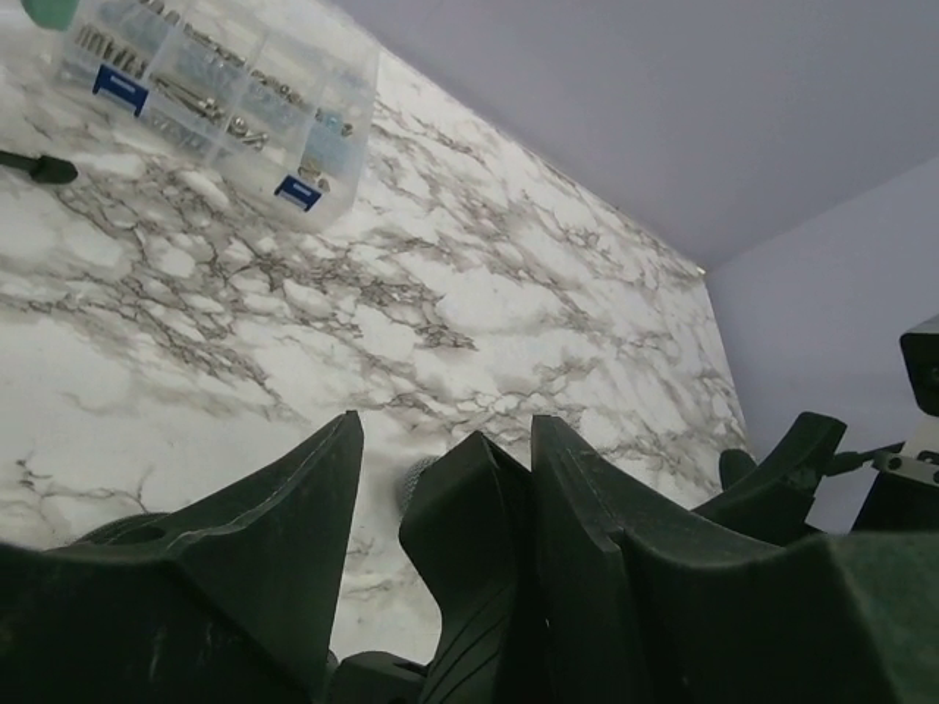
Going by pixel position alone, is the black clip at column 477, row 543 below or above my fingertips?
below
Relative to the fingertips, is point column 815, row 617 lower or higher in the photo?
lower
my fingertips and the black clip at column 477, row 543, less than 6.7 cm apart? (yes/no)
yes
